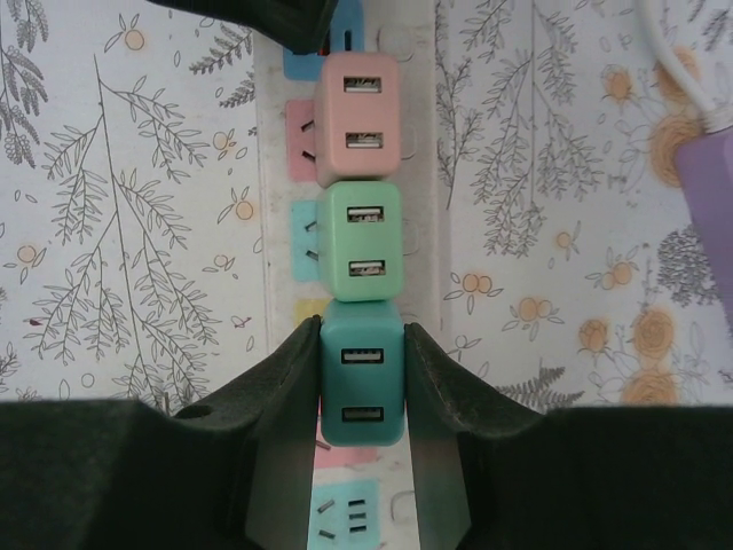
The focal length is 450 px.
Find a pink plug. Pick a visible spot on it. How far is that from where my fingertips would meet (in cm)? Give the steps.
Where the fingertips would meet: at (363, 331), depth ≈ 14.9 cm
Pink plug: at (357, 91), depth ≈ 14.0 cm
Ahead = object depth - fingertip depth = 14.0 - 14.9 = -0.9 cm
Right of the fingertips ≈ -0.2 cm
Down from the fingertips ≈ -7.6 cm
Distance = sqrt(ahead^2 + right^2 + down^2) = sqrt((-0.9)^2 + (-0.2)^2 + (-7.6)^2) = 7.7 cm
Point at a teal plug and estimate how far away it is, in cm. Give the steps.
Position in the image: (362, 335)
Opposite edges: (361, 302), (363, 444)
Size in the image = sqrt((363 - 361)^2 + (444 - 302)^2) = 142 px
Real size ≈ 4.4 cm
Depth = focal length * real size / size in the image = 450 * 4.4 / 142 = 13.9 cm
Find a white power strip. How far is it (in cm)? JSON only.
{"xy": [397, 28], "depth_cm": 19.2}
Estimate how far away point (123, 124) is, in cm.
20.3
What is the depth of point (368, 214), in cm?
14.4
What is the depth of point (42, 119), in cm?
19.7
